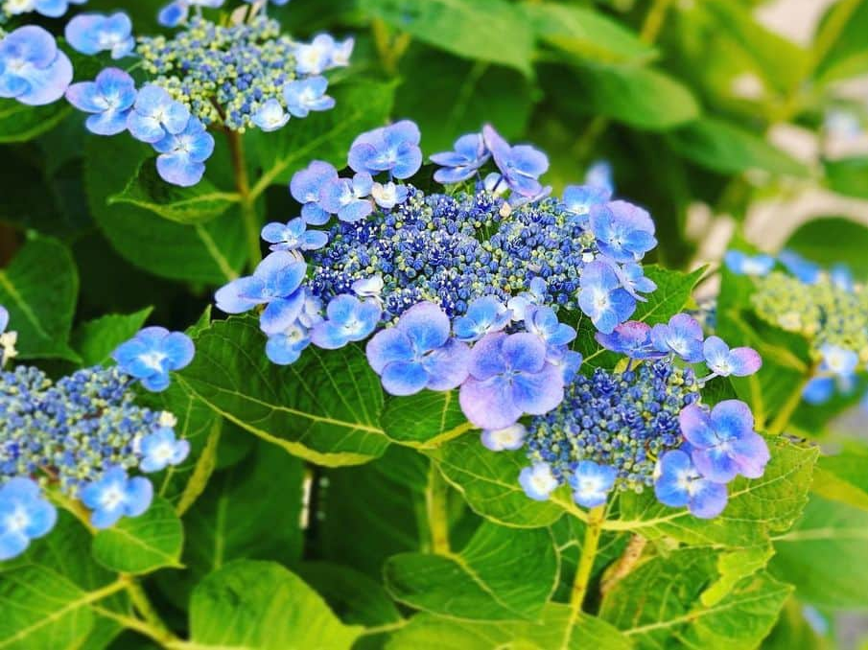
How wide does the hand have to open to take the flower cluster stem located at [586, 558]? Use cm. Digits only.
0.5

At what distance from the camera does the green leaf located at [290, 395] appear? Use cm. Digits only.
52.8

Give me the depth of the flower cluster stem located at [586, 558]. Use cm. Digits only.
53.8

